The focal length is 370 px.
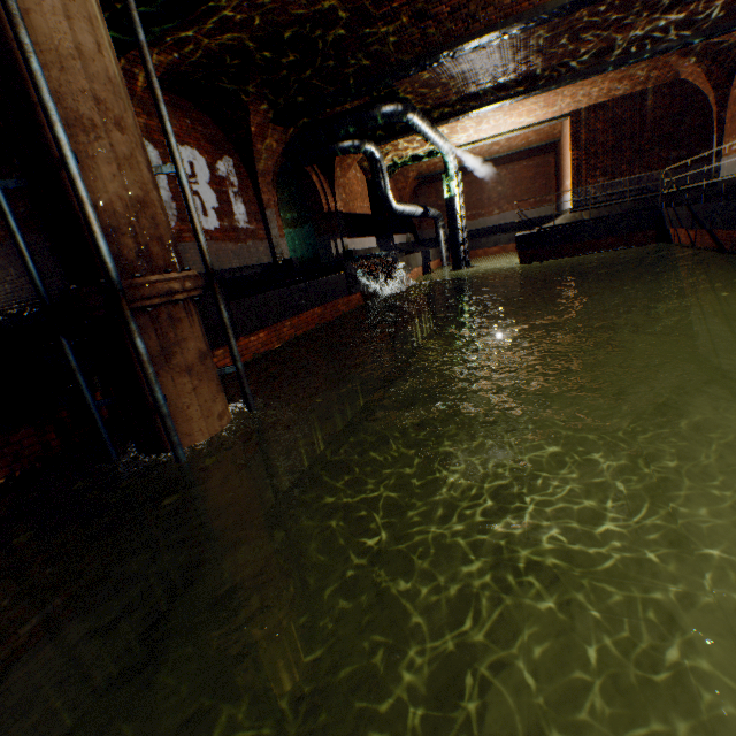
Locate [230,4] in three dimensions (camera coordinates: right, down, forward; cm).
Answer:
(-222, -588, 595)

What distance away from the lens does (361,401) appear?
1202 cm

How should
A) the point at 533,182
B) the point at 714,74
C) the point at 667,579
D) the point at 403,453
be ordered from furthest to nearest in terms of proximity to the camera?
the point at 533,182 → the point at 714,74 → the point at 403,453 → the point at 667,579

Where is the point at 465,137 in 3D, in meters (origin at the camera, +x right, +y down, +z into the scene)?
(4.39, -10.43, 16.64)

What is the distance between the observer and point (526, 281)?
634 inches

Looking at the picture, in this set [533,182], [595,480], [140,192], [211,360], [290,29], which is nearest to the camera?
[140,192]

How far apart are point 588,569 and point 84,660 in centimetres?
730

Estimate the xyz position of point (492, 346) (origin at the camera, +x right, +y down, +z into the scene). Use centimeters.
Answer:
(609, -104, 1795)

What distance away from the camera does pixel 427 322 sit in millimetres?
19969

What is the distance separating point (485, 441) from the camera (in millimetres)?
10570

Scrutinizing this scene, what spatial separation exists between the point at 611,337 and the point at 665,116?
343 inches

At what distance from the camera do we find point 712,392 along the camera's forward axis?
946cm

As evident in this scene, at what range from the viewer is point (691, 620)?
5078 mm

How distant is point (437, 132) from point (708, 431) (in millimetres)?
13016

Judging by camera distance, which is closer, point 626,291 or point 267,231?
point 267,231

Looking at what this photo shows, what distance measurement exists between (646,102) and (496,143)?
22.5ft

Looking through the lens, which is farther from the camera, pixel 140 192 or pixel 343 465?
pixel 343 465

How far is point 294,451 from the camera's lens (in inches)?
339

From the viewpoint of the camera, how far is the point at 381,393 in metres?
13.1

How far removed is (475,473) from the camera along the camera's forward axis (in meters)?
9.38

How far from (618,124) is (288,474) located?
1836 cm

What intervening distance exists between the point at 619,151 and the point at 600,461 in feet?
45.1

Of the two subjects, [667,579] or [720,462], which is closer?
[667,579]
